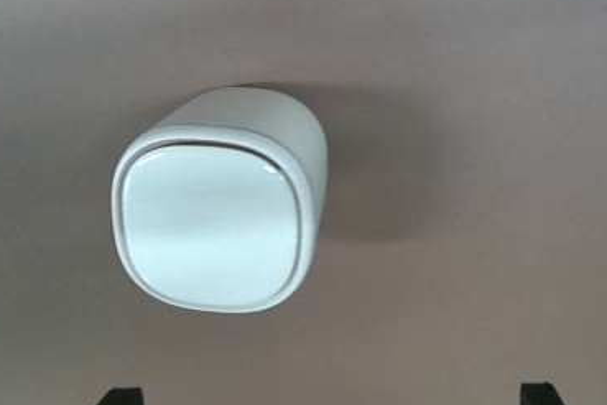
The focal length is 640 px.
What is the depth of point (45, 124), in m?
0.53
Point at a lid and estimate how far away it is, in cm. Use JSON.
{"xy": [209, 232], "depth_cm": 40.7}
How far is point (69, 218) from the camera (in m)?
0.56
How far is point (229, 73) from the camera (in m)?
0.51
